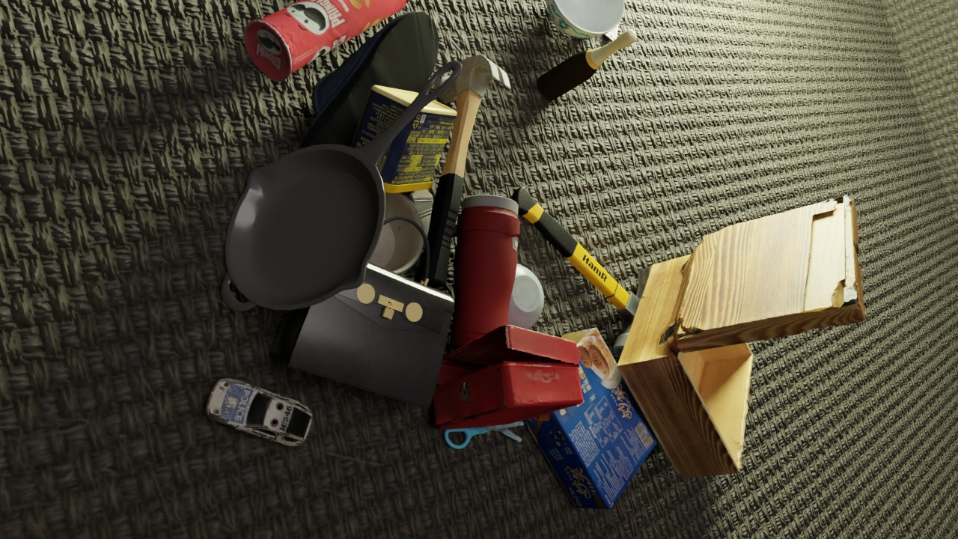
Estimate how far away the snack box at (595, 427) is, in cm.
98.4
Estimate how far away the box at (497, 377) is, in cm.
84.0
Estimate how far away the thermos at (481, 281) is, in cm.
90.7
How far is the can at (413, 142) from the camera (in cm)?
83.3
